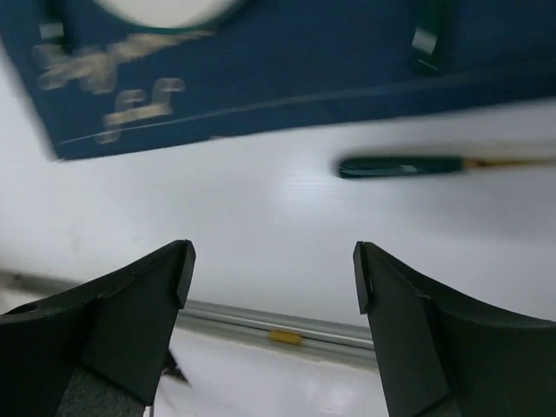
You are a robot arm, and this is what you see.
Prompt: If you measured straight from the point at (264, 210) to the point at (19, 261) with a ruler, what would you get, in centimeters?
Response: 47.7 centimetres.

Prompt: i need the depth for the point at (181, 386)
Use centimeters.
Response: 50.4 centimetres.

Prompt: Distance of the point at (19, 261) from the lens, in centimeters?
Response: 53.0 centimetres.

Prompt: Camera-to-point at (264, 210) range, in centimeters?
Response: 28.6 centimetres.

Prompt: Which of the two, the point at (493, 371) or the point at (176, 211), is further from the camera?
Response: The point at (176, 211).

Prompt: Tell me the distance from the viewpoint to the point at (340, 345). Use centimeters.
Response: 33.4 centimetres.

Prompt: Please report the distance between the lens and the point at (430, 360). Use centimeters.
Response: 7.7 centimetres.

